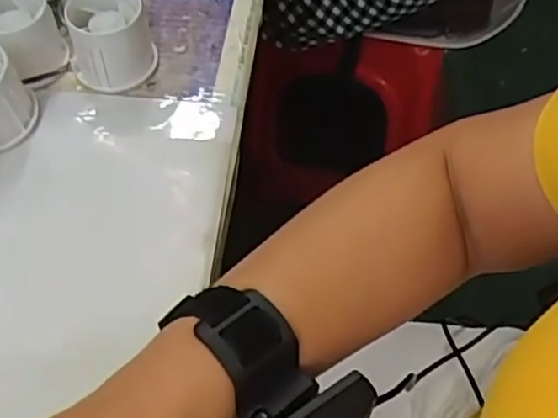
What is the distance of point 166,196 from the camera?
0.402 meters

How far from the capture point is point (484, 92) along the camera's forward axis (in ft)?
4.979

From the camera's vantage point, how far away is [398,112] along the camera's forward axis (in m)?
1.066

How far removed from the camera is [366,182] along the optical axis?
0.339 meters

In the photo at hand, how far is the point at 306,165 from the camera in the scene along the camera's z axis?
1.095 metres

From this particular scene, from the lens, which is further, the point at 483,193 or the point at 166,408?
the point at 483,193

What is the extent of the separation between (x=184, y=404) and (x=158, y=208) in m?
0.169

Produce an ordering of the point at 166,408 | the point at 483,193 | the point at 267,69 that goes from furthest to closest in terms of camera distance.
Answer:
the point at 267,69, the point at 483,193, the point at 166,408

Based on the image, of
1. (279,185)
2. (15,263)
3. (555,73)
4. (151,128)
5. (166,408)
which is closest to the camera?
(166,408)

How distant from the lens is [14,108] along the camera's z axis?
39.7 centimetres

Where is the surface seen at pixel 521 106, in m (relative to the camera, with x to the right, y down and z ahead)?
(0.122, -0.052, 0.341)

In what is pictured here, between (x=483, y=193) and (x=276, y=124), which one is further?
(x=276, y=124)

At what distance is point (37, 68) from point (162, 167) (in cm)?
11.5

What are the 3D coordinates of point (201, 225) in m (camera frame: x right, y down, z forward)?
(-0.046, 0.010, 0.388)

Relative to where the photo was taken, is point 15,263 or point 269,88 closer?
point 15,263

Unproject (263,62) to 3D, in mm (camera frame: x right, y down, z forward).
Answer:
(-21, -194, 864)

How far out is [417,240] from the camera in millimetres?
328

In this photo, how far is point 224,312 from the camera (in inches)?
10.94

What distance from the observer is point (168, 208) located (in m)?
0.398

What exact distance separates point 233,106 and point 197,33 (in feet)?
0.237

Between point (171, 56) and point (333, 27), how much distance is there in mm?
384

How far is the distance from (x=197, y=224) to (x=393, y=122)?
74.4 centimetres

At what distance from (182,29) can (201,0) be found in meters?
0.031
